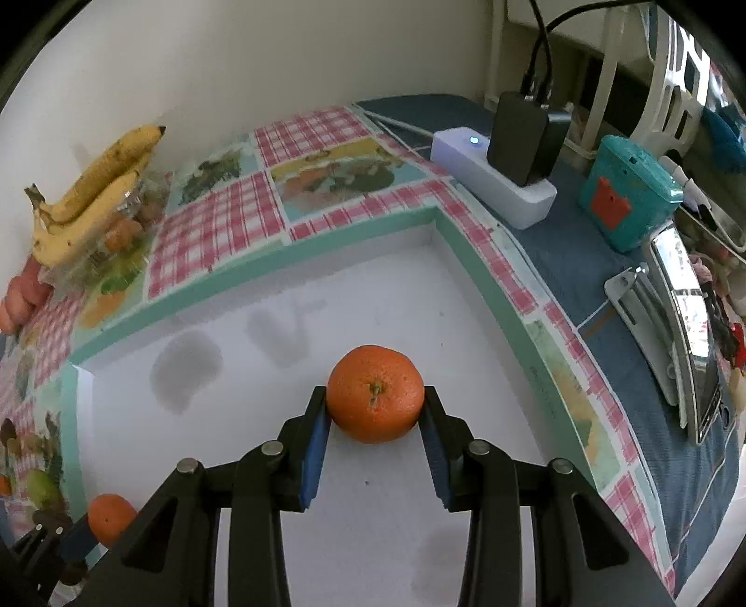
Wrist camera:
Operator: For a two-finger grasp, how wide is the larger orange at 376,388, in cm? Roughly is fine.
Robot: Roughly 4 centimeters.
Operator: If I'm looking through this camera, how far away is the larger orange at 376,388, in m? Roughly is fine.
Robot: 0.10 meters or so.
